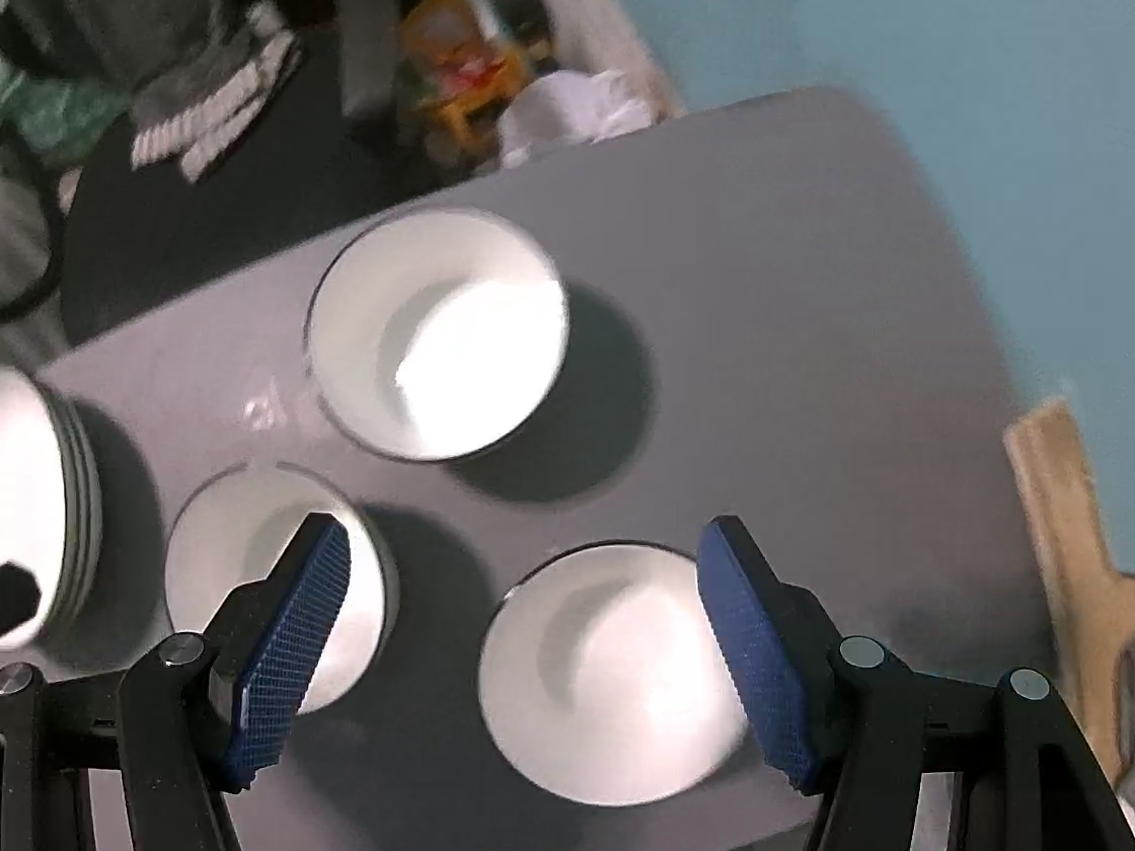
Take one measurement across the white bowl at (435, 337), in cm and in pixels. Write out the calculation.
Real size ~ 11.1 cm
Edge pixels: (391, 219), (485, 447)
Size in the image = sqrt((485 - 391)**2 + (447 - 219)**2) = 247 px
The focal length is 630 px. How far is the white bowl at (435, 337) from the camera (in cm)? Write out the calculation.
Depth = focal length * real size / size in the image = 630 * 11.1 / 247 = 28.3 cm
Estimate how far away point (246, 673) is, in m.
0.07
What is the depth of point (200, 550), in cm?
25.2
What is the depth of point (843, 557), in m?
0.26
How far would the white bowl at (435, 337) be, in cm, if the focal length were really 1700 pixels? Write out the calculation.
Depth = focal length * real size / size in the image = 1700 * 11.1 / 247 = 76.4 cm
